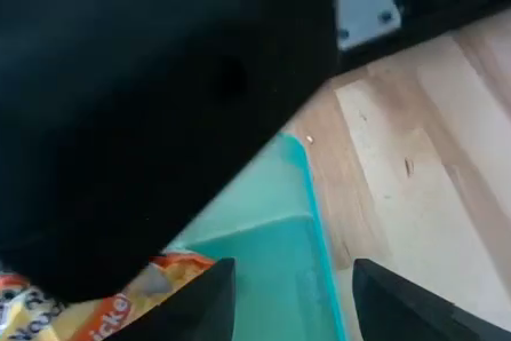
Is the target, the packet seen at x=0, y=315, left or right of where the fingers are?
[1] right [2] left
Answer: [2]
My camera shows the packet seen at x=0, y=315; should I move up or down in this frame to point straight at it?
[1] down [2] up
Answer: [1]
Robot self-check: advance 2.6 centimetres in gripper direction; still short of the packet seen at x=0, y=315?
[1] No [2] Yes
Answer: [2]
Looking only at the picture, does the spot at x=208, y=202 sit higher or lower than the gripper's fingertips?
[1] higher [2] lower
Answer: [1]
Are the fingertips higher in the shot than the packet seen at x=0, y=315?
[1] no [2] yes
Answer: [2]
